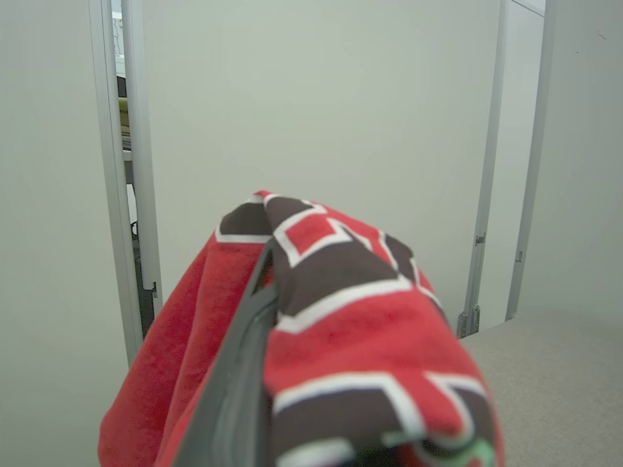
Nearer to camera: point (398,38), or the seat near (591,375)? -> the seat near (591,375)
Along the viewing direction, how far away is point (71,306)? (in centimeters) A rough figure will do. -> 54 cm
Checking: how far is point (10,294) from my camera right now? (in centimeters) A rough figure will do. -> 48 cm
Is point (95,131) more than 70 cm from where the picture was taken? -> no
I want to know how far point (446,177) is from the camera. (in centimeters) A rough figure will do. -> 93 cm
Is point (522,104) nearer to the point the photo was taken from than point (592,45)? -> no
